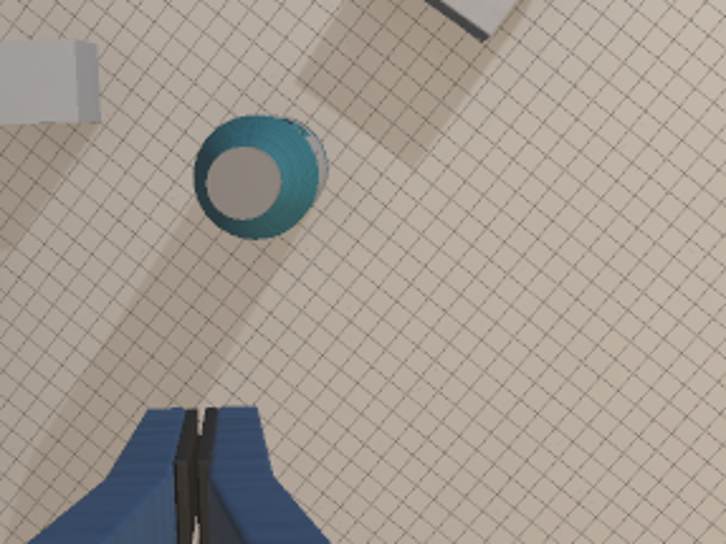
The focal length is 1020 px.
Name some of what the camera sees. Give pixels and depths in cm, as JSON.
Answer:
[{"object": "bottle", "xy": [259, 175], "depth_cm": 41.9}, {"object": "block", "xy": [46, 82], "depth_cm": 50.7}]

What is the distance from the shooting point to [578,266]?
0.558m

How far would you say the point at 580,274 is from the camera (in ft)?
1.834

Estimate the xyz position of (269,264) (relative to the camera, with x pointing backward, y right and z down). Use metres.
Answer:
(-0.561, -0.052, -0.005)

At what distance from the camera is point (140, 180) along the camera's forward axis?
0.556 m

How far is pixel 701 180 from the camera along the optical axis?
0.551m

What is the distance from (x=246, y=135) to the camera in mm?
442

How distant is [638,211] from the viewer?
1.816 ft

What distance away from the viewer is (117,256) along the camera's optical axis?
0.562 metres

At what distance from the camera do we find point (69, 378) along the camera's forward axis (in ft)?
1.880
